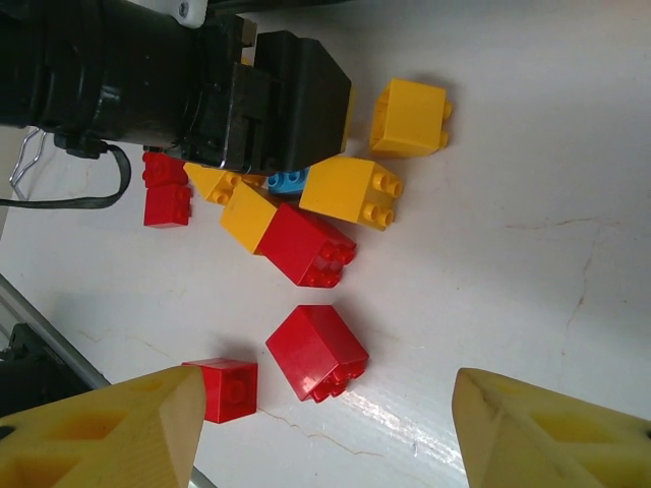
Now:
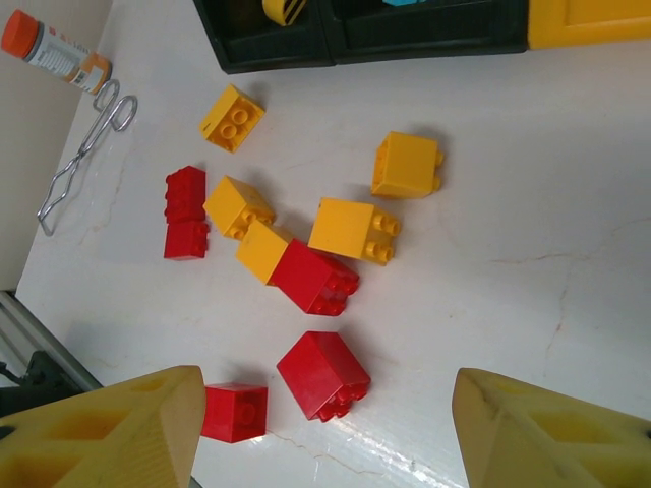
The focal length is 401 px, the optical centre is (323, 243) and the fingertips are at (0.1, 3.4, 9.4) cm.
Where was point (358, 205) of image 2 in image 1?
[356, 162]
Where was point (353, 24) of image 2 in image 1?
out of view
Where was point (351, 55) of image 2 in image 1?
out of view
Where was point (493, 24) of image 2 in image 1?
out of view
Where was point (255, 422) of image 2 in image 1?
[245, 400]
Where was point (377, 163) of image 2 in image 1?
[377, 116]
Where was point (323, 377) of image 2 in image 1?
[316, 355]
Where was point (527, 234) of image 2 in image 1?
[547, 196]
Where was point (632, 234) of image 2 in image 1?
out of view
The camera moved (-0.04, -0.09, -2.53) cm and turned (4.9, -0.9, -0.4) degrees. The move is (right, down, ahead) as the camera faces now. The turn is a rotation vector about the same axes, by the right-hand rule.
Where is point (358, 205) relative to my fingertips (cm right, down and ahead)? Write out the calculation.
Match in image 1: (356, 162)
Lens distortion: small
Corrected for the turn = (356, 162) rotated by (-4.9, 0.9, 0.4) degrees = (362, 197)
Shift in y = 197 − 205 = -8 px, too small to triangulate
Depth ≈ 22.9 cm
Right of the camera = (x − centre x) × depth / focal length = (358 − 323) × 22.9 / 401 = 2.0 cm
Down from the camera = (y − centre y) × depth / focal length = (205 − 243) × 22.9 / 401 = -2.2 cm
Offset = (right, down, depth) − fingertips = (2.0, -2.2, 22.9) − (0.1, 3.4, 9.4) = (1.9, -5.6, 13.5) cm
Is that point where the fingertips would close? no
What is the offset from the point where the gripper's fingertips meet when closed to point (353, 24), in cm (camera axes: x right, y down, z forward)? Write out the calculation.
Match in image 1: out of view, so can't triangulate
Depth ≈ 24.3 cm
Right of the camera = (x − centre x) × depth / focal length = (353 − 323) × 24.3 / 401 = 1.8 cm
Down from the camera = (y − centre y) × depth / focal length = (24 − 243) × 24.3 / 401 = -13.3 cm
Offset = (right, down, depth) − fingertips = (1.8, -13.3, 24.3) − (0.1, 3.4, 9.4) = (1.7, -16.7, 14.9) cm
Is that point where the fingertips would close? no
